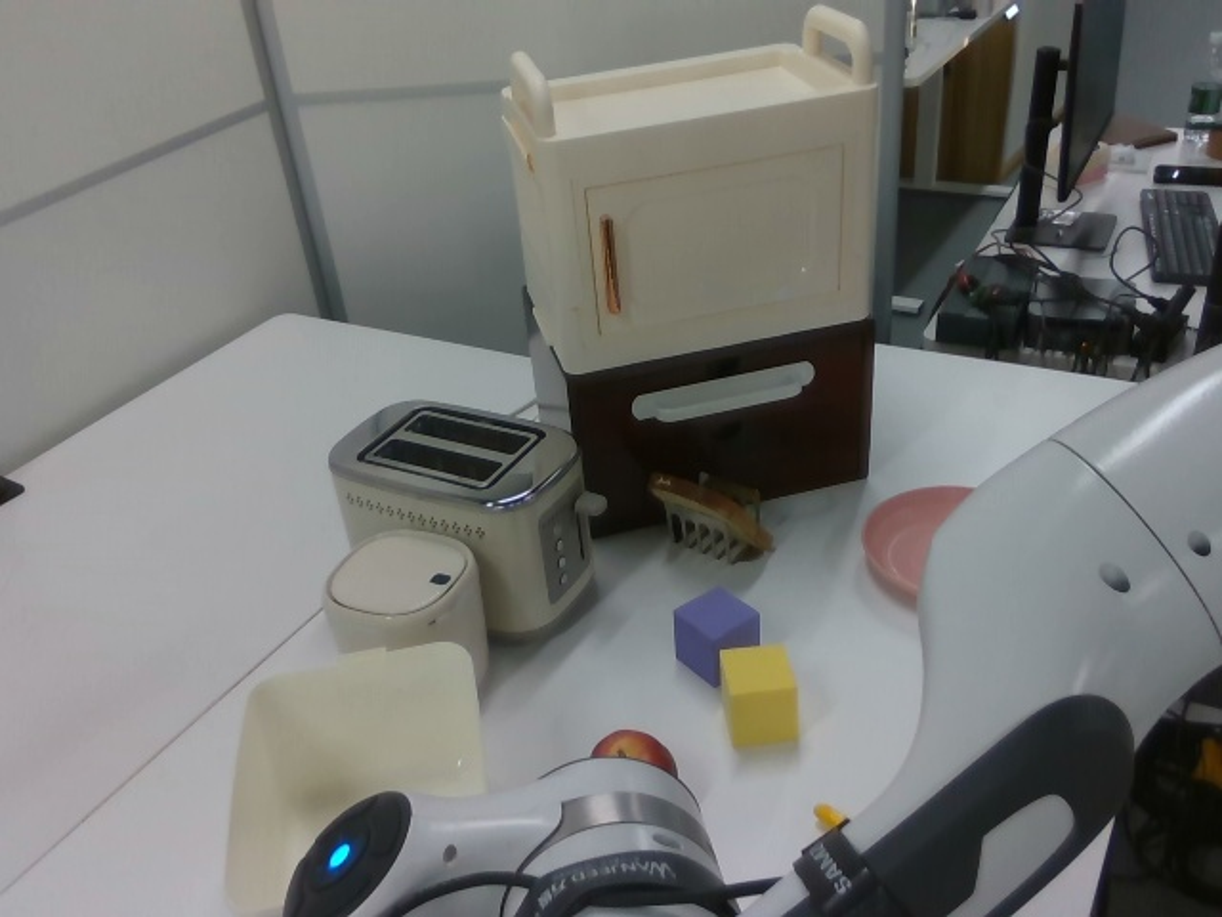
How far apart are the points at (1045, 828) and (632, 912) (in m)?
0.148
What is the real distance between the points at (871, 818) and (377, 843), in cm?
19.5
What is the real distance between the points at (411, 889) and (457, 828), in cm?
3.0
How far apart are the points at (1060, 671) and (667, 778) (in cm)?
18.2
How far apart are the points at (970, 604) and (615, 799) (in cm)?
16.6
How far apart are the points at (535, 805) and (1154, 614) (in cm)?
25.2
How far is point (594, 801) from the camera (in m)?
0.483
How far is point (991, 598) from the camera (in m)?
0.428
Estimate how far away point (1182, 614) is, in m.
0.418
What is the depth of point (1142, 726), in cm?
42.1
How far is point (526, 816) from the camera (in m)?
0.479
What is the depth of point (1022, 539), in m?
0.435
